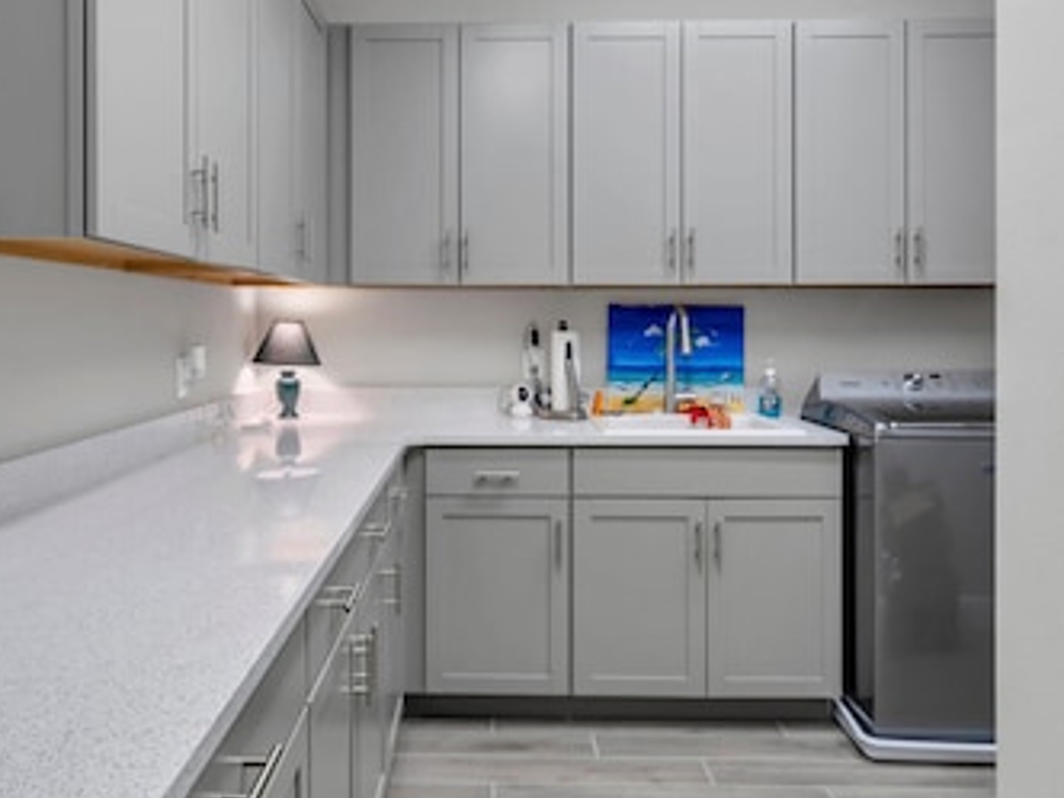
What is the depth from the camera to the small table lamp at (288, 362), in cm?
394.6
